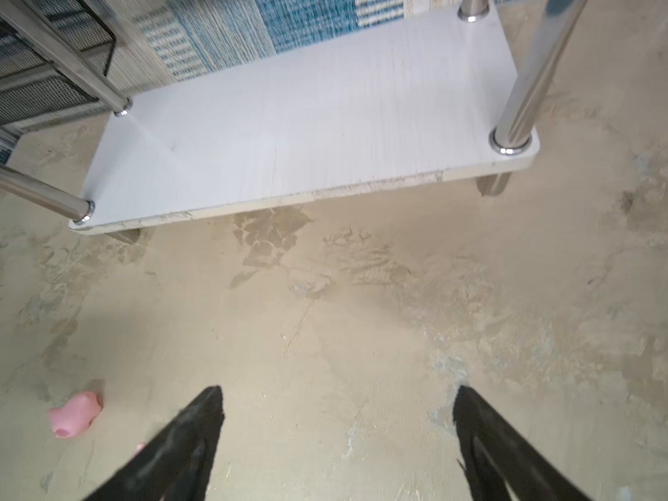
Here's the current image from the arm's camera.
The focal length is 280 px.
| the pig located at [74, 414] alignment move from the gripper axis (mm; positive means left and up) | [270, -188] |
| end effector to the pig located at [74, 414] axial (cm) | 13 |
